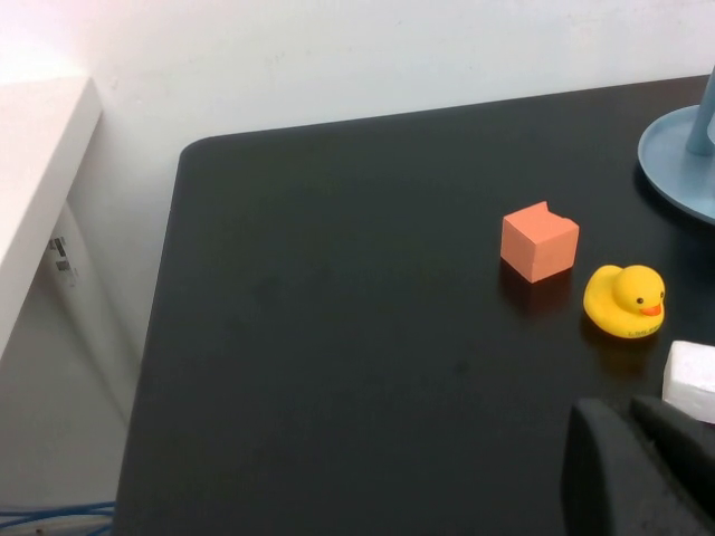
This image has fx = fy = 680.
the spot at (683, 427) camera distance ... 10.1 cm
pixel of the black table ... (335, 335)
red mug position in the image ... not in this picture
